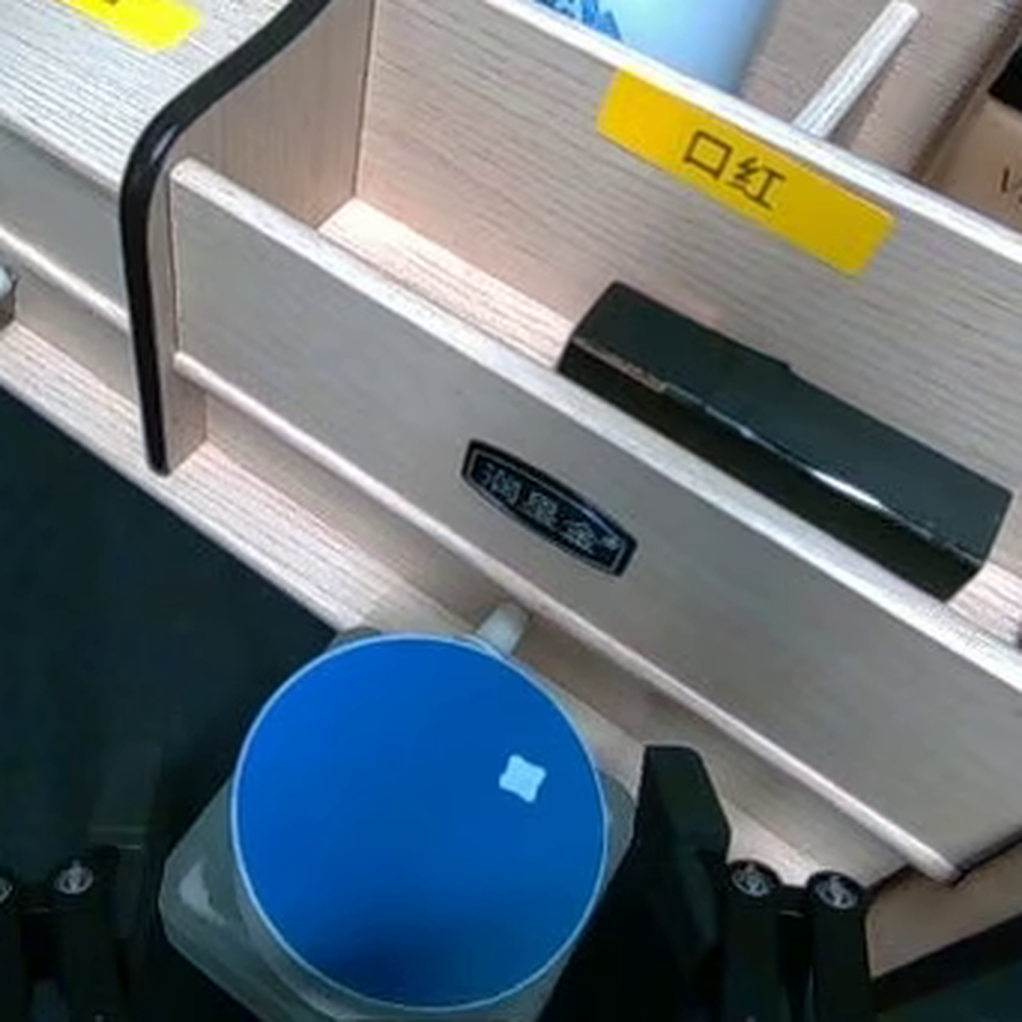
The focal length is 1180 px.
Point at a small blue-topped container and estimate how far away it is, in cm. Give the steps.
Location: (416, 826)
Endpoints: (240, 751), (573, 952)
Size in the image = √((573 - 240)² + (952 - 751)²) = 389 px
Actual size ≈ 5.3 cm
Depth = focal length · actual size / size in the image = 1180 · 5.3 / 389 = 16.1 cm
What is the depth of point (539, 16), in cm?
19.7
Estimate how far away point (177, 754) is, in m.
0.22
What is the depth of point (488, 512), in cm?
19.4
